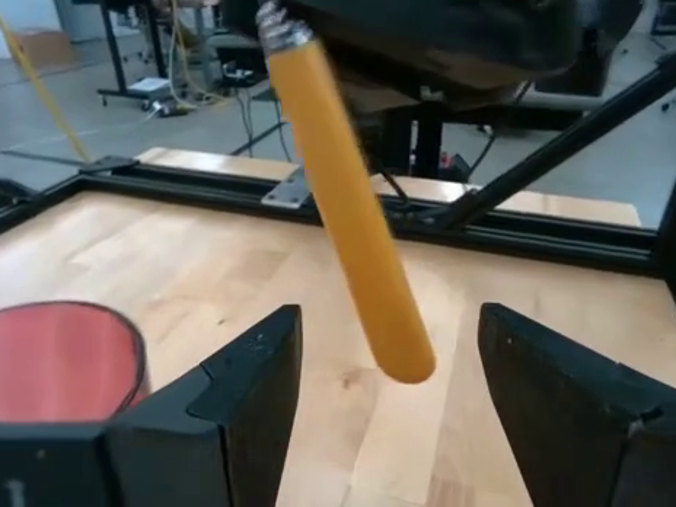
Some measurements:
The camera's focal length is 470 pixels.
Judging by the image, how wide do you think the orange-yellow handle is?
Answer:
1.4 centimetres
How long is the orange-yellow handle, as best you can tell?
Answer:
8.7 centimetres
